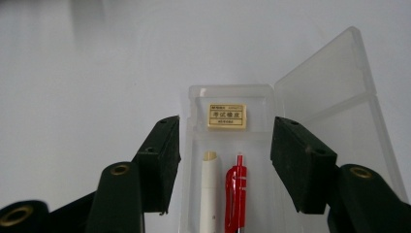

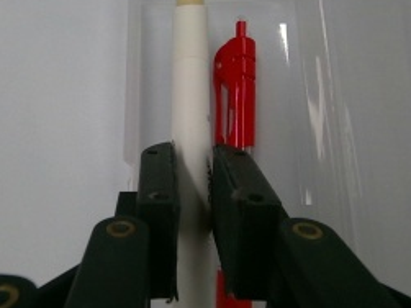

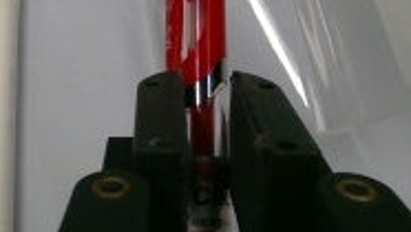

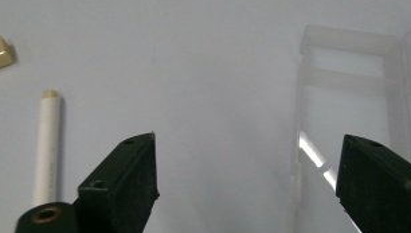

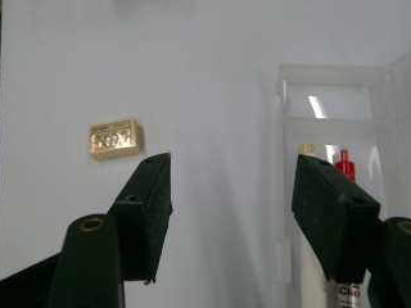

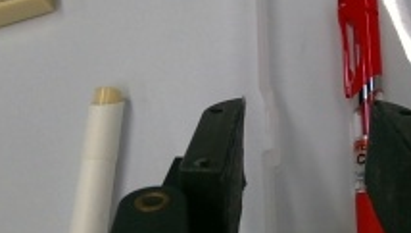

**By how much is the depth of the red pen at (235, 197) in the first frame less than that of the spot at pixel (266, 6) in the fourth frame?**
4.4 inches

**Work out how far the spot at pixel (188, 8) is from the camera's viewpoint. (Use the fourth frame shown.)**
about 10.6 inches

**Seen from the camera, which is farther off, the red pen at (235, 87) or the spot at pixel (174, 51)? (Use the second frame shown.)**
the red pen at (235, 87)

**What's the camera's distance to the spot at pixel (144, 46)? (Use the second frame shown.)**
about 5.8 inches

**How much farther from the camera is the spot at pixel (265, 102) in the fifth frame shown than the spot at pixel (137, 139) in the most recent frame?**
1.4 inches

